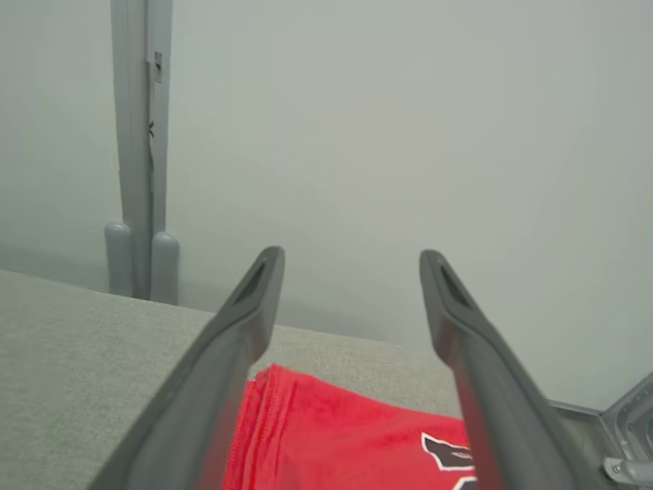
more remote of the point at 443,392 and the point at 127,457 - the point at 443,392
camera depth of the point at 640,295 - 53.8 centimetres
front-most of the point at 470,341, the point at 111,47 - the point at 470,341
